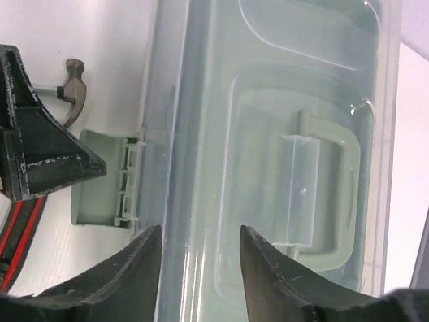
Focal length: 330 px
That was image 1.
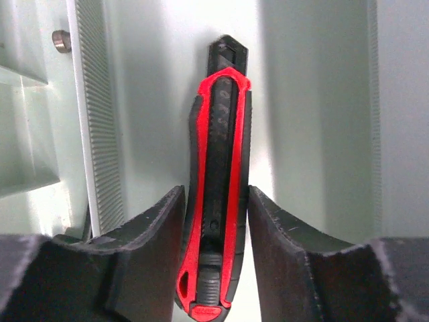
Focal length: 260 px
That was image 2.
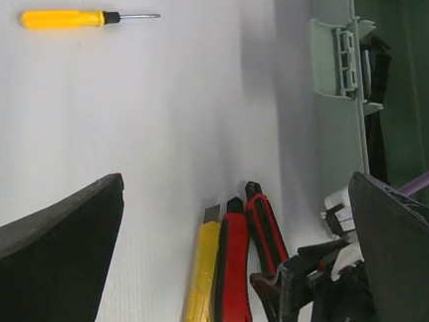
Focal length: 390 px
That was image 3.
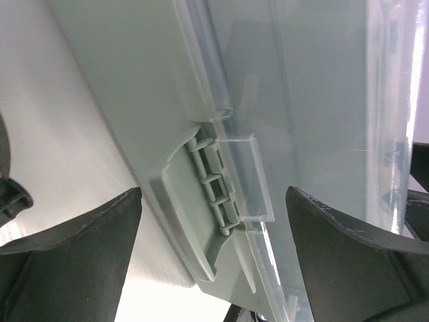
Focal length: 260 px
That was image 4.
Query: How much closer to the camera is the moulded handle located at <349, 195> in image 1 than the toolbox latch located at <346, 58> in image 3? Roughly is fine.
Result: 8 in
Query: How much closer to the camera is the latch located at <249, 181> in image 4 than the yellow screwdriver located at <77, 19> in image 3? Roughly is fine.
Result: 10 in
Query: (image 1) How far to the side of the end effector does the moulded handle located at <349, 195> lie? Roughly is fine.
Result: 4 in right
